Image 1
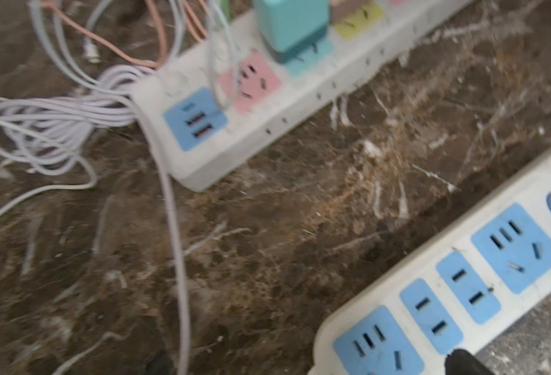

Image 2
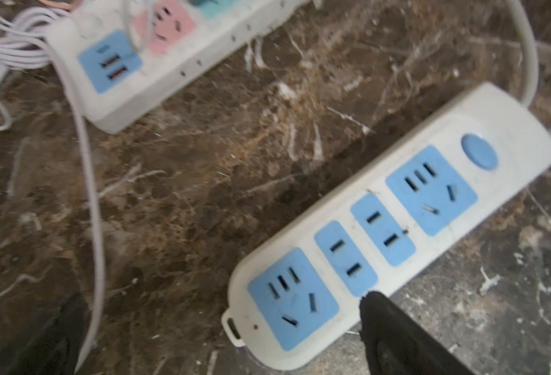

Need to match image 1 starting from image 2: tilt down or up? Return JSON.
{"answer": "up"}
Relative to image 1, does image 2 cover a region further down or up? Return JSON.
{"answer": "down"}
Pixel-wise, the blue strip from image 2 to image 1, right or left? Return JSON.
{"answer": "right"}
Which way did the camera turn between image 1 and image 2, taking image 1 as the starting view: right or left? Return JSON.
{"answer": "right"}
